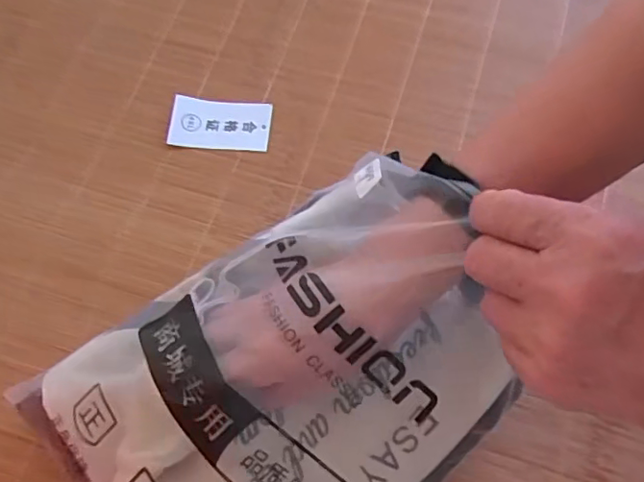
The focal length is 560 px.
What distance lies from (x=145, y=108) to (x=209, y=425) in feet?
1.093

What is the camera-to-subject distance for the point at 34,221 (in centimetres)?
48.7

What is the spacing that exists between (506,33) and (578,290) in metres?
0.417

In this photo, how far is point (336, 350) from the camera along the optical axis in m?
0.304

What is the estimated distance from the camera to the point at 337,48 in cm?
55.0

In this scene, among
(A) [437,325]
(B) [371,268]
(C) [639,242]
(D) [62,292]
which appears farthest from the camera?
(D) [62,292]

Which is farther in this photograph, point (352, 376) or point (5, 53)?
point (5, 53)

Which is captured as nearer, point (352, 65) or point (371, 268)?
point (371, 268)

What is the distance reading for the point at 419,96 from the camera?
0.524 meters

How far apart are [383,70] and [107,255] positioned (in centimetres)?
30.4

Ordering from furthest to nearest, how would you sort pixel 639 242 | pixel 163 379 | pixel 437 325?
pixel 437 325
pixel 163 379
pixel 639 242

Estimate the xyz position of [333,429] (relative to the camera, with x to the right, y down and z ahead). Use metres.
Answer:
(0.007, 0.120, 0.359)

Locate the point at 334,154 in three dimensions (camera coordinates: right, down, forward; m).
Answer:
(0.011, -0.078, 0.507)

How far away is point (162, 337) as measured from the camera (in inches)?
13.77

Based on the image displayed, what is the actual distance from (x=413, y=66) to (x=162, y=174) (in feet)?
0.842

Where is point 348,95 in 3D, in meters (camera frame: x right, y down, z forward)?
(0.025, -0.137, 0.531)

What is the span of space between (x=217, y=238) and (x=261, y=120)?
0.401 feet

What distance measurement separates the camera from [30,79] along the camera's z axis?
0.549m

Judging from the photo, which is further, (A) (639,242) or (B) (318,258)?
(B) (318,258)

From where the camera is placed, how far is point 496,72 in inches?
20.58

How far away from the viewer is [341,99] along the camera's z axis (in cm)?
53.1

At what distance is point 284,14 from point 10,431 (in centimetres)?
44.6

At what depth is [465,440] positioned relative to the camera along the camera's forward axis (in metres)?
0.349
